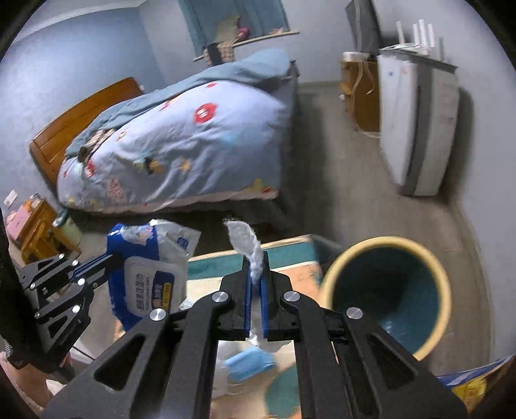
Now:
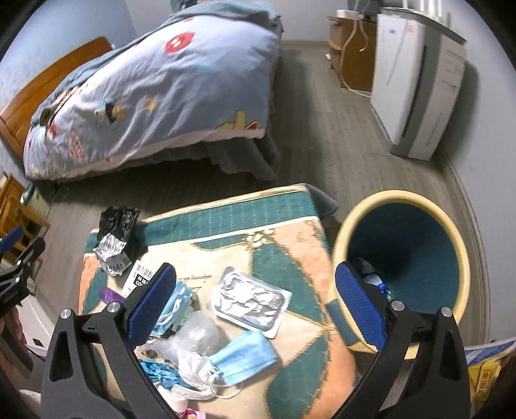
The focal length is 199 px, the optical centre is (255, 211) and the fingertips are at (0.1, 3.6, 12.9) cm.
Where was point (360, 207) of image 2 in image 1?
[348, 252]
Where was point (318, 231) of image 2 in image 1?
[314, 273]
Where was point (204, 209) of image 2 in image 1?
[230, 254]
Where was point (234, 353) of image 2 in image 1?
[243, 358]
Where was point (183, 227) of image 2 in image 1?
[213, 267]
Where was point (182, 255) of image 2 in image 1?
[212, 288]
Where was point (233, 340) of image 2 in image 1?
[244, 352]
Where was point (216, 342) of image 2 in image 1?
[232, 352]
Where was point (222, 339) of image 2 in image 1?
[237, 350]
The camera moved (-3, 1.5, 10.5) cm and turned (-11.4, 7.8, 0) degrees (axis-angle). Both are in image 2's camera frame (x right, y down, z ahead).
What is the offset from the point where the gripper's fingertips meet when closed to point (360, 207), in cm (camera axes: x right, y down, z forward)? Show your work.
In image 1: (348, 252)
Lens distortion: large, but it mostly cancels out here
Corrected for the turn = (348, 252) rotated by (11.4, -7.8, 0) degrees = (315, 211)
Parallax in x = 315 - 360 = -45 px
Pixels from centre = 315 - 255 = 60 px
Depth = (focal length × move right - pixels from centre × move ahead) / parallax = (199 × (-3) - 60 × 10.5) / (-45) = (-597 - 630) / (-45) = -1227 / (-45) = 27.3 cm
Right of the camera ≈ 16.1 cm
Down from the camera ≈ -0.6 cm
From the fingertips = (right, down, depth) - fingertips = (16.1, -0.6, 27.3) - (0.1, 3.6, 12.9) = (16.0, -4.2, 14.4) cm
Between the fingers? no
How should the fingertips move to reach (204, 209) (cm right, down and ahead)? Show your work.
In image 1: (230, 254)
Lens distortion: small
Corrected for the turn = (230, 254) rotated by (11.4, -7.8, 0) degrees = (203, 214)
Parallax in y = 214 - 209 = 5 px, too small to triangulate
Depth by eye ≈ 34.7 cm
Right of the camera = (x - centre x) × depth / focal length = (204 - 255) × 34.7 / 199 = -8.9 cm
Down from the camera = (y - centre y) × depth / focal length = (209 - 211) × 34.7 / 199 = -0.3 cm
From the fingertips = (right, down, depth) - fingertips = (-8.9, -0.3, 34.7) - (0.1, 3.6, 12.9) = (-9.0, -3.9, 21.8) cm
Between the fingers? no
